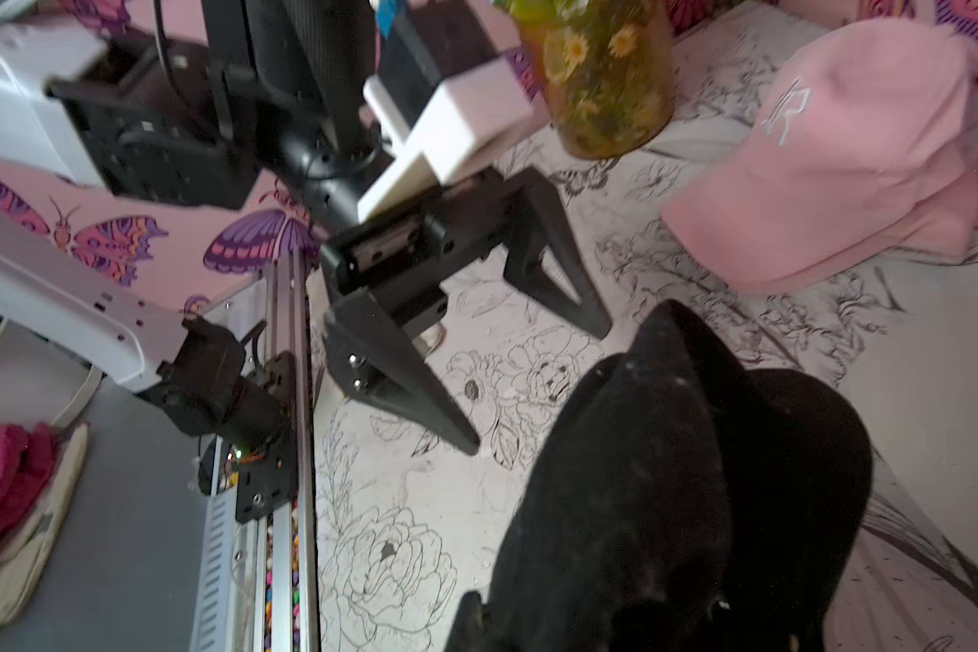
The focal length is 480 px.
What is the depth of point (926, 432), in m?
0.29
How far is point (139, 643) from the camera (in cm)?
47.0
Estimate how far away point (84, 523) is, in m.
0.60
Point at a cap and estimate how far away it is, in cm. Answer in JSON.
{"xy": [848, 177], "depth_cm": 34.8}
